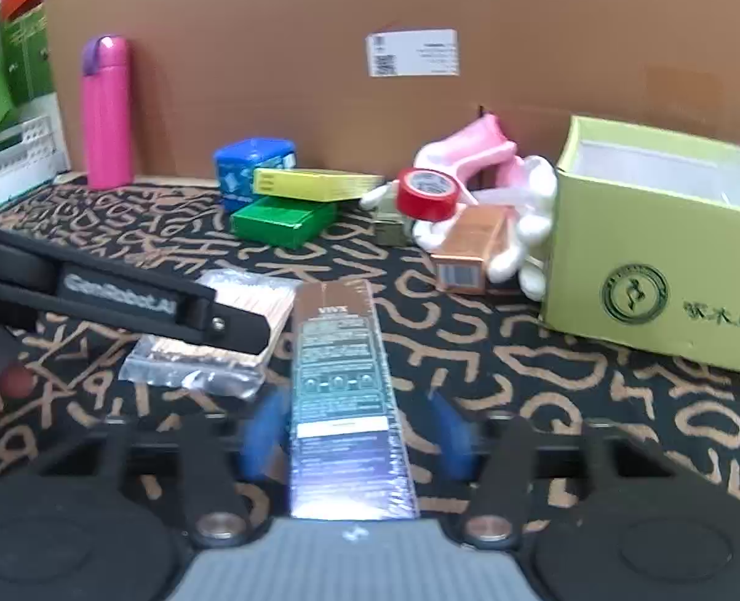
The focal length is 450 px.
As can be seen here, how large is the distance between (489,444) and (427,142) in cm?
35.3

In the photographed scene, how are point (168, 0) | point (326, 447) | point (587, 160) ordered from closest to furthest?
point (326, 447), point (587, 160), point (168, 0)

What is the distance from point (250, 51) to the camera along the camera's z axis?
0.41 meters

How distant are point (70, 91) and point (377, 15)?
525 mm

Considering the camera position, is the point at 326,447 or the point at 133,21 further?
the point at 133,21

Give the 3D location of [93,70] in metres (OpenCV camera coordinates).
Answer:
(-0.328, -0.272, 0.418)

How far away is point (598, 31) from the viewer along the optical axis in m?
0.28

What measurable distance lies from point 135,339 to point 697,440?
29.7 centimetres

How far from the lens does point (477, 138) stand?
0.36 metres

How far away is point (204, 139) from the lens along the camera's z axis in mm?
490

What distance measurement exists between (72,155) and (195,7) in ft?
1.28

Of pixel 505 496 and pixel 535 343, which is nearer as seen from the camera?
pixel 505 496

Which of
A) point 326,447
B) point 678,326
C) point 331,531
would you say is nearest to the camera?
point 331,531

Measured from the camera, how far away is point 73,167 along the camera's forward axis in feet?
2.08

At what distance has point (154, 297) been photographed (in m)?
0.12

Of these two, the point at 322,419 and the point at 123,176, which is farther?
the point at 123,176

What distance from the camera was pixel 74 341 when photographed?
23.6 cm

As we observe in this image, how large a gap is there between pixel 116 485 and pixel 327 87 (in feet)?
1.35

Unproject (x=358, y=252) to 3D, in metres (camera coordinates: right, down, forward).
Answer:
(-0.008, -0.034, 0.323)

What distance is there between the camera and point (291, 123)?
17.14 inches

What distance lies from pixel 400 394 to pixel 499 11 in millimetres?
307

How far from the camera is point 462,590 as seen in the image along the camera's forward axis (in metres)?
0.05

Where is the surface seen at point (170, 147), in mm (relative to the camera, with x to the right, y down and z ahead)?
(-254, -194, 517)
